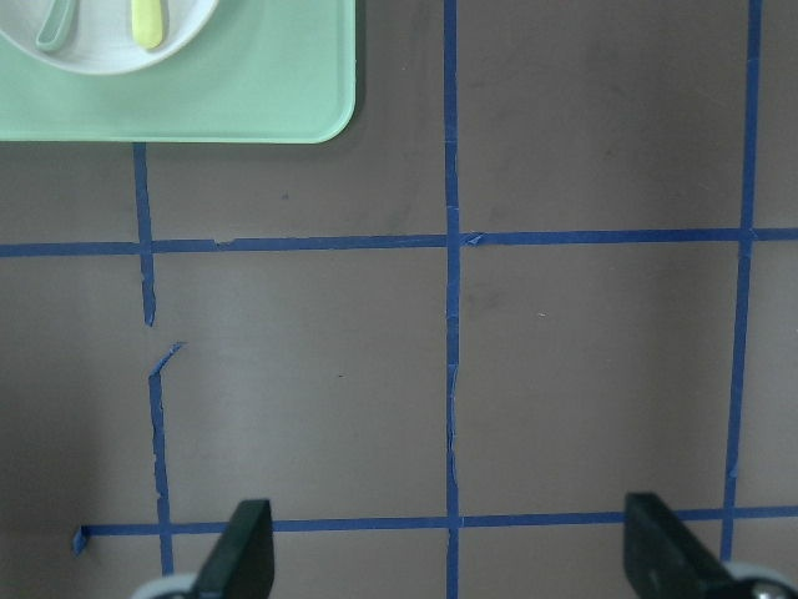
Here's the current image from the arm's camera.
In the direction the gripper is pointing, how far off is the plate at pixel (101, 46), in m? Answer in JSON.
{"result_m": 0.299}
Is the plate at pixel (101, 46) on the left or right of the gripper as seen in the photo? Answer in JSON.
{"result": "left"}
